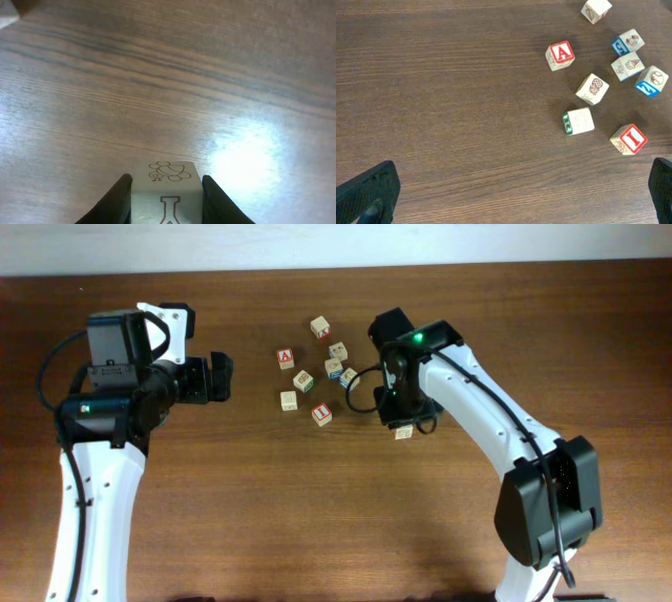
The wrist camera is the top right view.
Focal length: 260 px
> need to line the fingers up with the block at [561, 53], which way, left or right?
Right.
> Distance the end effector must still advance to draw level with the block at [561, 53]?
278 millimeters.
